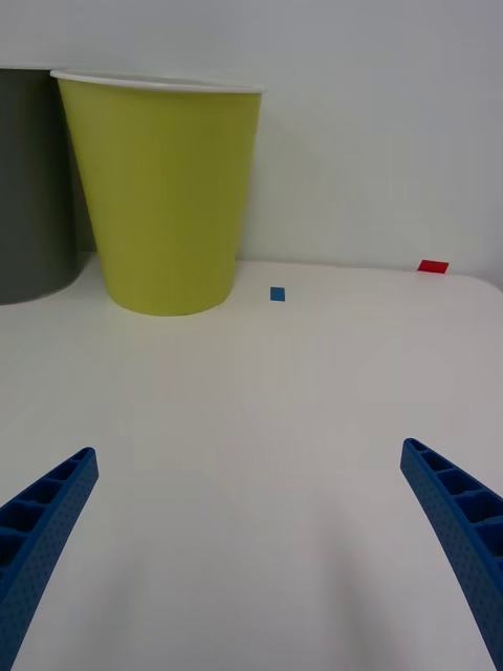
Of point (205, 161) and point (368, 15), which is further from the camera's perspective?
point (368, 15)

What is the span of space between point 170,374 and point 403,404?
0.712 ft

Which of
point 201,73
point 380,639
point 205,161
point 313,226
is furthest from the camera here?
point 313,226

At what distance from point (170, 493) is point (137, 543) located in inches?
1.55

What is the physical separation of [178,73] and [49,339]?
34.3 cm

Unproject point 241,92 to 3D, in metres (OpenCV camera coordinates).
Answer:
(-0.005, -0.216, 0.358)

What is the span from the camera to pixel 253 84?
0.49 m

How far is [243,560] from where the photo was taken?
0.24 meters

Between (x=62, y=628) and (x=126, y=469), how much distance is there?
0.10 metres

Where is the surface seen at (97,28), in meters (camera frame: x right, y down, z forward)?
(-0.168, -0.350, 0.459)

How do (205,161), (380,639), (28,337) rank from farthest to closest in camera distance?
(28,337) → (205,161) → (380,639)

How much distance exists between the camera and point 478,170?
0.56 m

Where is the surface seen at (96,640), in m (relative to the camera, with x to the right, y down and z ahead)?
(-0.076, 0.152, 0.204)

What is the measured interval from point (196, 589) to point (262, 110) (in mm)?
509

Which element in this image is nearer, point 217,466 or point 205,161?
point 217,466

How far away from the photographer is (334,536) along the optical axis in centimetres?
26.2

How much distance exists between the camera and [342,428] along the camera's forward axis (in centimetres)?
34.4

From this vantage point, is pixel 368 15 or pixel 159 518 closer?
pixel 159 518

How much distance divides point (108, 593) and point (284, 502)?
12.0 cm

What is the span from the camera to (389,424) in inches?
13.85

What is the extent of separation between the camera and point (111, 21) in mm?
456

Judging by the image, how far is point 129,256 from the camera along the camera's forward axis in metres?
0.43

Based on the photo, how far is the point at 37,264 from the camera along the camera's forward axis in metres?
0.46
